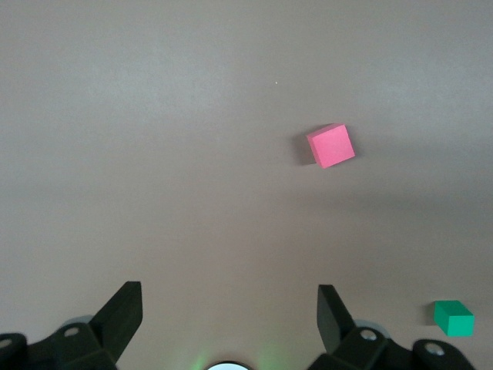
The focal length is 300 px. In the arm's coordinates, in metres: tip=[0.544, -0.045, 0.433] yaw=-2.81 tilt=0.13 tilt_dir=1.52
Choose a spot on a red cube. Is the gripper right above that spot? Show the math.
Red cube: at (330, 146)
Where the gripper would land: (253, 174)
Gap right in the image ≈ 0.135 m
Gap up in the image ≈ 0.057 m
Image right, in the arm's axes = (cos(yaw), sin(yaw)) = (cos(-2.81), sin(-2.81)) = (-0.946, -0.326)
Image up, in the arm's axes = (-sin(yaw), cos(yaw)) = (0.326, -0.946)
Move = gap right × image right + gap up × image up = 0.135 × (-0.946, -0.326) + 0.057 × (0.326, -0.946) = (-0.109, -0.098) m
New position = tip + move = (0.544, -0.045) + (-0.109, -0.098) = (0.435, -0.143) m
Distance to move = √((-0.109)² + (-0.098)²) = 0.147 m
Lined up (within 0.02 m)? 0.147 ≥ 0.02, so no
